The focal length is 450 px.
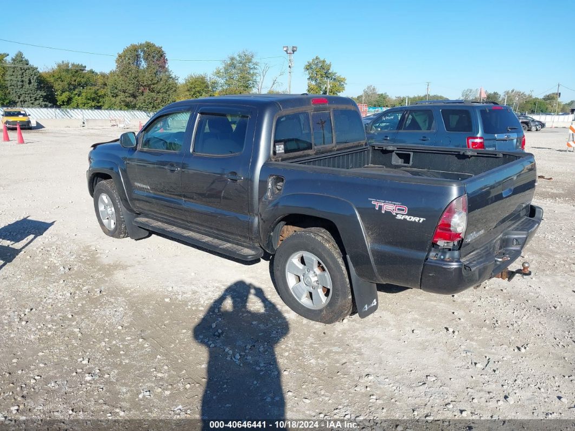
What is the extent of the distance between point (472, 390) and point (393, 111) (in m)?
7.94

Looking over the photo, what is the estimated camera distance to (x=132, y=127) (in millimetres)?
39719

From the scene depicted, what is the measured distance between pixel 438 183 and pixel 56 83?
2471 inches

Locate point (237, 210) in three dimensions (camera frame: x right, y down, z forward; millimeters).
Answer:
(-506, -49, 4547)

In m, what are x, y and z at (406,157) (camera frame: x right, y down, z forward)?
(1.47, -0.72, 5.55)

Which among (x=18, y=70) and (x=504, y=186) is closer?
(x=504, y=186)

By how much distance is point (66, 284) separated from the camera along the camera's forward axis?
16.4 feet

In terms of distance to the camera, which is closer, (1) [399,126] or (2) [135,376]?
(2) [135,376]

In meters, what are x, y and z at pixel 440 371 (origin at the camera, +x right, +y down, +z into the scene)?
(1.16, 1.18, 3.42)

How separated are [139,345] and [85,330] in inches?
24.3

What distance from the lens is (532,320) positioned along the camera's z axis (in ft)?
13.6

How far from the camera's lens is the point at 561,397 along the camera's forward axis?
10.1 feet

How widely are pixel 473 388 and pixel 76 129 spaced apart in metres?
37.4

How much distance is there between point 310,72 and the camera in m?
44.1

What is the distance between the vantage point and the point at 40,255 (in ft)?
19.4

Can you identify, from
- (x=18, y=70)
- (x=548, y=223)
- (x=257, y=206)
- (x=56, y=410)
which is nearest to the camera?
(x=56, y=410)

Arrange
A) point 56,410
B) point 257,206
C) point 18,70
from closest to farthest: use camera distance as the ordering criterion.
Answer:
point 56,410 < point 257,206 < point 18,70

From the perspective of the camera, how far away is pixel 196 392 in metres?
3.19

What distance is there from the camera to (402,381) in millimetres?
3297

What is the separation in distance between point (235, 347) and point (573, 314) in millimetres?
3160

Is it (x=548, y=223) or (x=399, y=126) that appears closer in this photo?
(x=548, y=223)

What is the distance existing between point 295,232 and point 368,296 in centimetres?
88

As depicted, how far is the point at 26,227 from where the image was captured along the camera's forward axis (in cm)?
712
